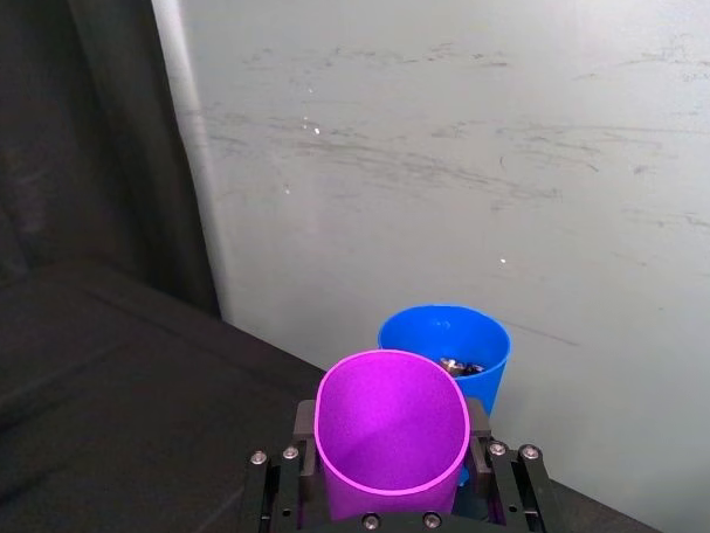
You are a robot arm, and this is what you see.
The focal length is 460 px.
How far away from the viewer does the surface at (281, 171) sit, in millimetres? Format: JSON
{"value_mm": 809}
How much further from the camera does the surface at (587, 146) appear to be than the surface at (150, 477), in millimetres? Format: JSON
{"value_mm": 112}
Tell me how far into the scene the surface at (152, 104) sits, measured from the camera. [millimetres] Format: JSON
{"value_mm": 811}
